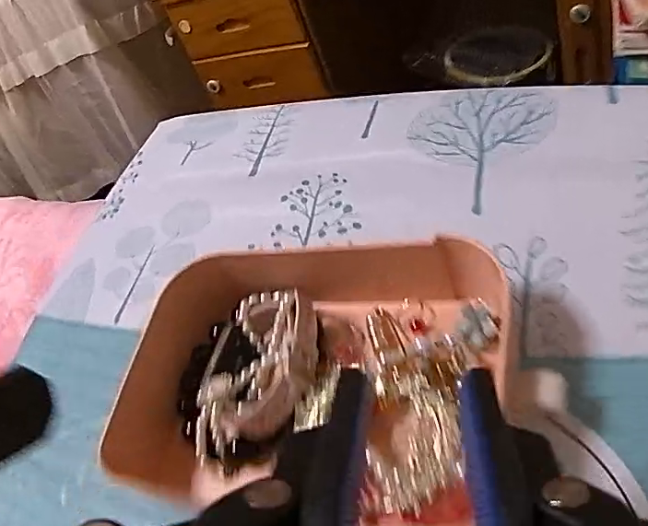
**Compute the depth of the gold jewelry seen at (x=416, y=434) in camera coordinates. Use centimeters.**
22.2 centimeters.

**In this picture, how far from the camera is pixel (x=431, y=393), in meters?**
0.227 meters.

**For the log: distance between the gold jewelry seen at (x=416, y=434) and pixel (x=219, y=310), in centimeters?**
13.4 centimeters.

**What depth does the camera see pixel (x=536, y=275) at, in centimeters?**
26.7 centimeters.

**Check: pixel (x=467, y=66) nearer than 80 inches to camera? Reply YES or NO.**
YES.

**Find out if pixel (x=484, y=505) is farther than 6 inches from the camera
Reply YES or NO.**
NO.

